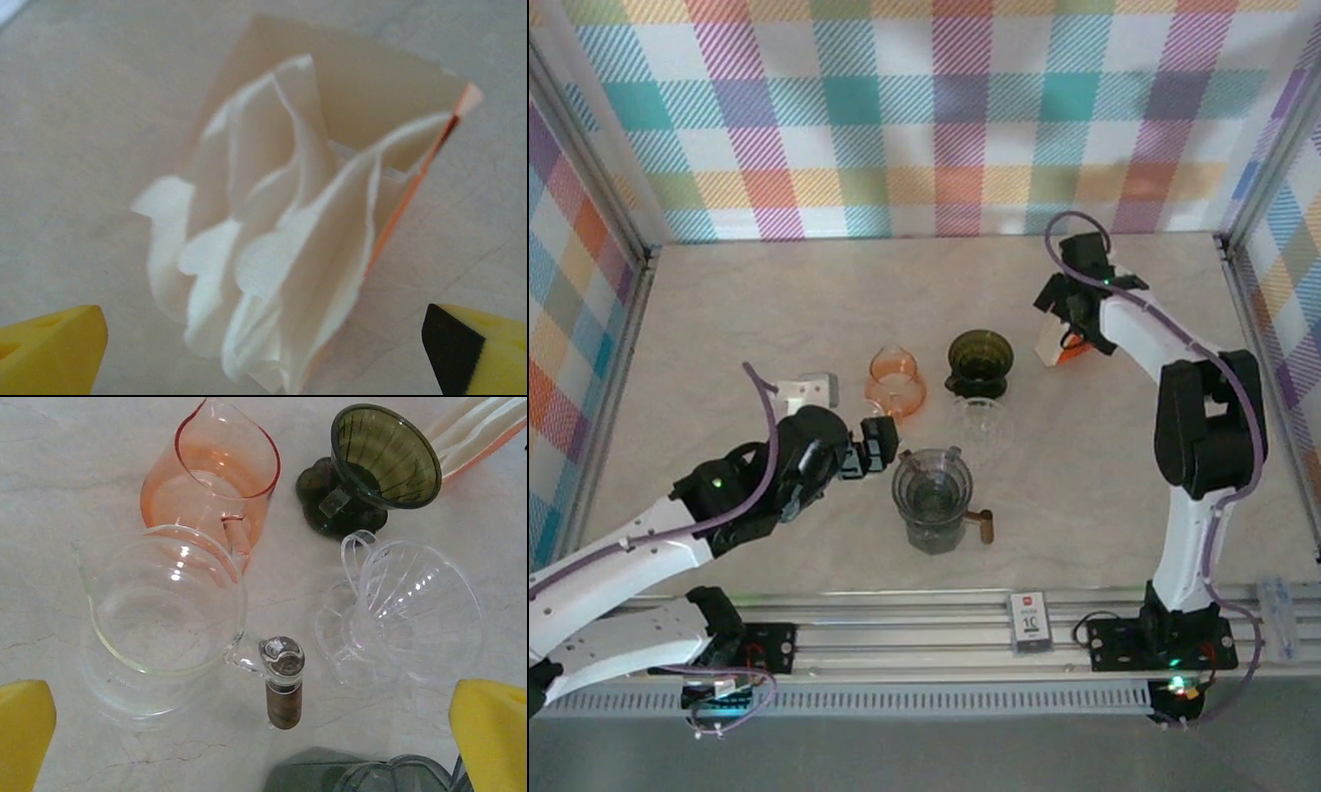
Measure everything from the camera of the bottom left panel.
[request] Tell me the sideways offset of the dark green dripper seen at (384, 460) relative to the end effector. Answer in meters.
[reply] right 0.128 meters
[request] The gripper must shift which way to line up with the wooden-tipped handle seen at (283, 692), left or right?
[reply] right
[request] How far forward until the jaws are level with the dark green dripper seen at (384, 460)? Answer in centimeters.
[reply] ~30.4 centimeters
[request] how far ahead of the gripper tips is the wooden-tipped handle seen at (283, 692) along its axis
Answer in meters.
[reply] ~0.088 meters
